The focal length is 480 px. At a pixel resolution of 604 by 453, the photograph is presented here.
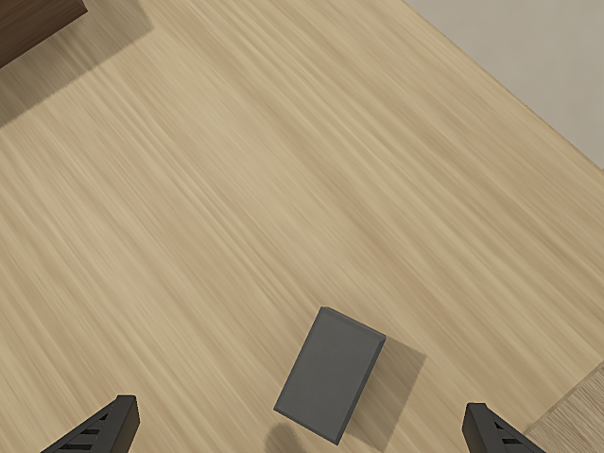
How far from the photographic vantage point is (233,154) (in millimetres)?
196

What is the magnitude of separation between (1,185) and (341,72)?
0.520 ft

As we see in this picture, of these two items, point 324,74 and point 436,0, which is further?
point 436,0

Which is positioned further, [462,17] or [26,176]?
[462,17]

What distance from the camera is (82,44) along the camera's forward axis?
0.218 metres

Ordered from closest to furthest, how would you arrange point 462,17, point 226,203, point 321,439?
1. point 321,439
2. point 226,203
3. point 462,17

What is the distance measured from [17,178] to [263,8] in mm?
132

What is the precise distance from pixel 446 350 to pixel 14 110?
0.214 m

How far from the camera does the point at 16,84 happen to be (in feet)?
0.724

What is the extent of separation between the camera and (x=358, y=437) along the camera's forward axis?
0.169 meters

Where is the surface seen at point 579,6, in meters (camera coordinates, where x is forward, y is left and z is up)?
(0.609, -0.356, 0.282)

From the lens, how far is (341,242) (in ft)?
0.598

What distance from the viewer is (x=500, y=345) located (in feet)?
0.546

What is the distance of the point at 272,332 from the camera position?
0.181m

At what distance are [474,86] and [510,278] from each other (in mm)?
74

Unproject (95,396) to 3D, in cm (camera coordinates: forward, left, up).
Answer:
(18.9, 8.2, -6.8)

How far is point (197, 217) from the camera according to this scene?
0.637ft
